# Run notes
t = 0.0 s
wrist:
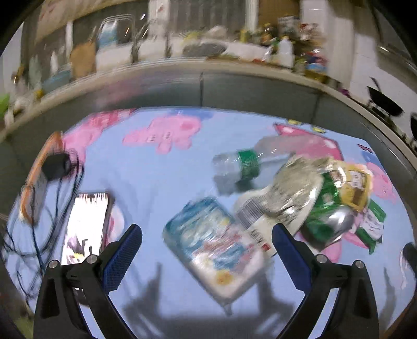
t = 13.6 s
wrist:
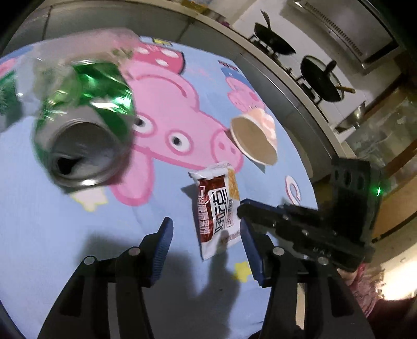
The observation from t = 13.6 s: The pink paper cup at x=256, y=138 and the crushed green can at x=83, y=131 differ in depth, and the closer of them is the crushed green can.
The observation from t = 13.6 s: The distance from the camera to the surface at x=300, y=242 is 113 mm.
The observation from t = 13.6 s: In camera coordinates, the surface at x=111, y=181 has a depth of 114 mm.
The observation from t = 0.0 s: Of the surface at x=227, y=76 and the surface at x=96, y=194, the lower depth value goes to the surface at x=96, y=194.
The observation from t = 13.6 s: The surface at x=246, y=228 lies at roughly 105 mm from the camera.
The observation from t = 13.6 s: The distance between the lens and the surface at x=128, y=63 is 179 mm.
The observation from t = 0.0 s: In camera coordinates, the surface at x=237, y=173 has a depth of 201 mm.
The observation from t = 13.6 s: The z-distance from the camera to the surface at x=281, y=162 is 307 mm.
